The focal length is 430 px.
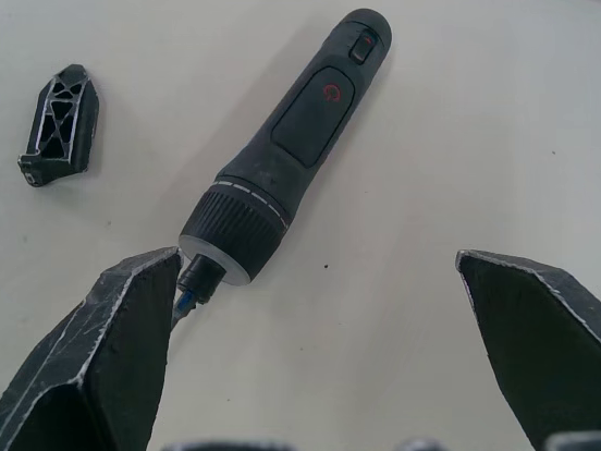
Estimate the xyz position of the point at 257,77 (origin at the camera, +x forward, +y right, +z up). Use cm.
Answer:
(23.3, -2.4, 8.2)

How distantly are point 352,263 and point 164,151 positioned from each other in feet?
0.339

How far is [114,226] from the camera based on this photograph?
18.5 centimetres

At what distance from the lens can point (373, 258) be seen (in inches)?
7.45

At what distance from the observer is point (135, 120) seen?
20.9 cm

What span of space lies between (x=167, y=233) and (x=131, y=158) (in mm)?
44

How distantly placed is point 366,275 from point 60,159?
144mm

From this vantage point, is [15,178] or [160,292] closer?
[160,292]

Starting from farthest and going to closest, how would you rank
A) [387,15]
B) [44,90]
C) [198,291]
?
[387,15] > [44,90] > [198,291]

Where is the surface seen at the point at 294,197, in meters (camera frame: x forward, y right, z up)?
(0.178, -0.003, 0.012)

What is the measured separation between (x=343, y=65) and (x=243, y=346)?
0.139 m

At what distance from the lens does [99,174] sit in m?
0.194

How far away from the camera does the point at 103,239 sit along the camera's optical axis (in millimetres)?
182

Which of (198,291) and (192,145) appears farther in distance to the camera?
(192,145)

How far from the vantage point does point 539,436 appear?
0.076m

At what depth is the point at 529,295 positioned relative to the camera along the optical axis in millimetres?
77

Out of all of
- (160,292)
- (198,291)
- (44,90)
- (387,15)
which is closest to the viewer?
(160,292)

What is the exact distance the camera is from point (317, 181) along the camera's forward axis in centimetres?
20.8

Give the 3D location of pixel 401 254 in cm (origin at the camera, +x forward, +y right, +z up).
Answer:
(19.1, 4.5, -1.3)

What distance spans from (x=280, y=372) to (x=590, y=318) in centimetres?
11.8

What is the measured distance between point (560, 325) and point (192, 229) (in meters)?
0.127

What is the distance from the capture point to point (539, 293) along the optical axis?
2.92 inches

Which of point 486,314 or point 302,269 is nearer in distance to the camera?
point 486,314
